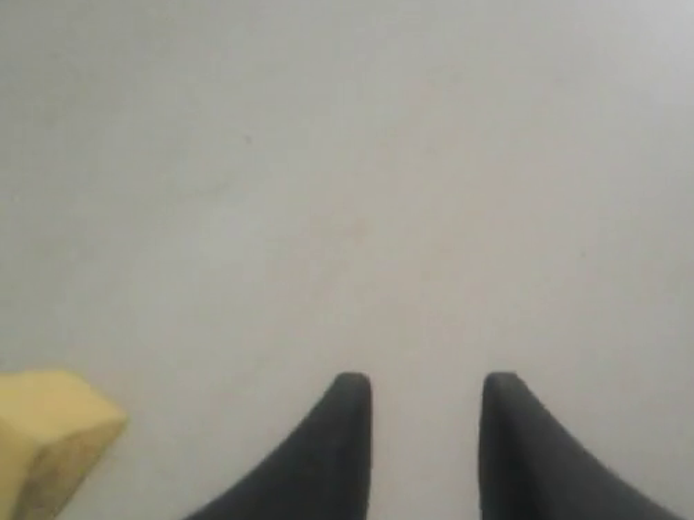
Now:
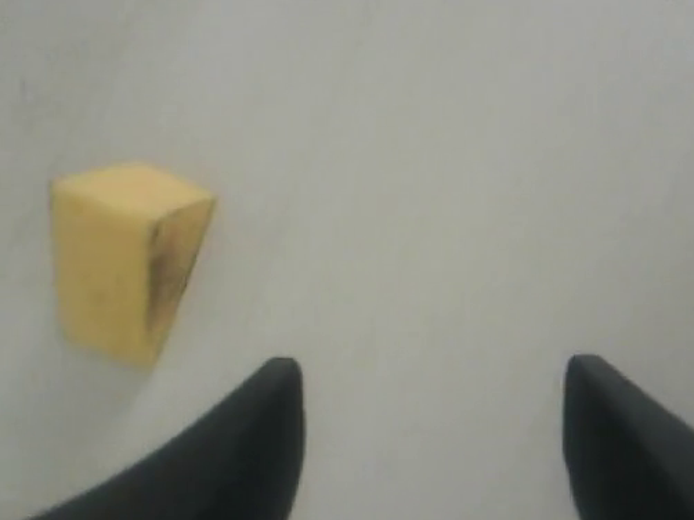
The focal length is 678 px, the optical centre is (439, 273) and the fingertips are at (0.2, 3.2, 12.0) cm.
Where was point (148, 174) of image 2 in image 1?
[65, 385]
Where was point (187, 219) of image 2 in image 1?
[81, 443]
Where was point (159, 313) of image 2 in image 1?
out of view
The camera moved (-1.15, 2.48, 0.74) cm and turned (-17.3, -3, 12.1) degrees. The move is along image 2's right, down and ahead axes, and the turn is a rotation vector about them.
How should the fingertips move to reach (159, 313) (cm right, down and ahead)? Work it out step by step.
In image 1: out of view, so can't triangulate
Depth by eye ≈ 22.5 cm
Right of the camera = (x − centre x) × depth ÷ focal length = (159 − 439) × 22.5 ÷ 678 = -9.3 cm
Down from the camera = (y − centre y) × depth ÷ focal length = (313 − 273) × 22.5 ÷ 678 = 1.3 cm
Offset = (right, down, depth) − fingertips = (-9.3, 1.3, 22.5) − (0.2, 3.2, 12.0) = (-9.5, -1.9, 10.5) cm
Would the fingertips close on that exact spot? no
